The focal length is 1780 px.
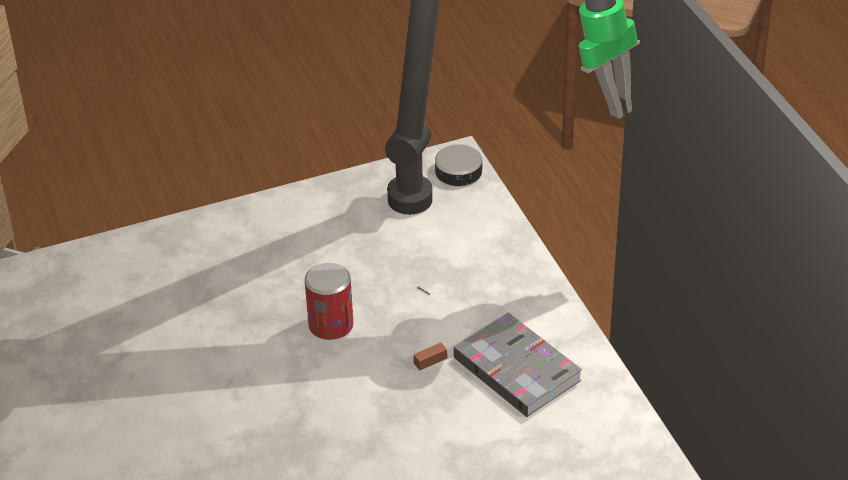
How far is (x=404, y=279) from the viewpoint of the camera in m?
3.002

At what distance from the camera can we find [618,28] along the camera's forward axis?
8.968 ft

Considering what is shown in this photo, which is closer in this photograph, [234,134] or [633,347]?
[633,347]

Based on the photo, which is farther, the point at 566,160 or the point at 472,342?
the point at 566,160

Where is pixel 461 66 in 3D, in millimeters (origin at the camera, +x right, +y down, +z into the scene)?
(99, -456, 4678)

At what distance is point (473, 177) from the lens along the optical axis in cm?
317.3

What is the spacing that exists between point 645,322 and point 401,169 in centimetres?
77.2

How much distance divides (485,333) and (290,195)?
51.0 centimetres

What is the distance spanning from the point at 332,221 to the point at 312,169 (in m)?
1.270

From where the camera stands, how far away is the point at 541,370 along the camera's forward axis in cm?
280.2

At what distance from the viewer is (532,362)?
2.815m

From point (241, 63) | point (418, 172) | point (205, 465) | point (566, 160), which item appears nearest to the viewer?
point (205, 465)

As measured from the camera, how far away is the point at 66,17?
4.884 m

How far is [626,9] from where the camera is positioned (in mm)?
4068

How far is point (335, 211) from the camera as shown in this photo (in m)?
3.137

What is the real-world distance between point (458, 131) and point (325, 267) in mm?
1657

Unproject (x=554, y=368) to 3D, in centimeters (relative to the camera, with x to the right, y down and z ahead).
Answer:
(20.6, 20.3, 280.5)

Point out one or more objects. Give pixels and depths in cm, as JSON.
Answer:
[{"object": "can", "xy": [458, 165], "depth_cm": 316.9}, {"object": "block", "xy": [430, 356], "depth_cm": 283.6}]
